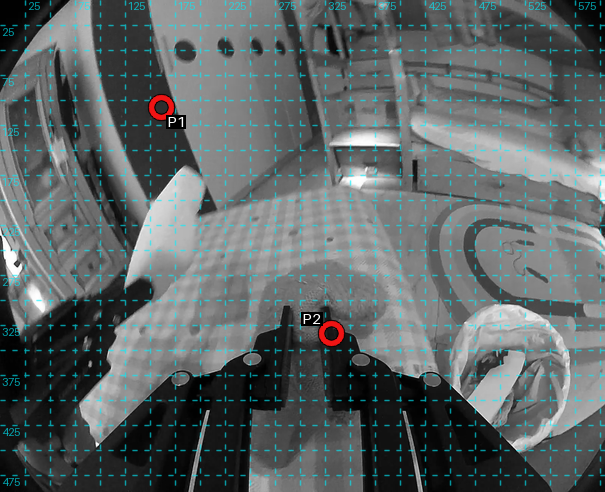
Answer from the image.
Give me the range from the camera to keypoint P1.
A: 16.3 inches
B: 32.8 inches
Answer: B
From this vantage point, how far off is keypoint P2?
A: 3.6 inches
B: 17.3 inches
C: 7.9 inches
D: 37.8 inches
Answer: A
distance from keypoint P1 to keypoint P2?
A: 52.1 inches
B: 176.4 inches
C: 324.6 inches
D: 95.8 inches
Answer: A
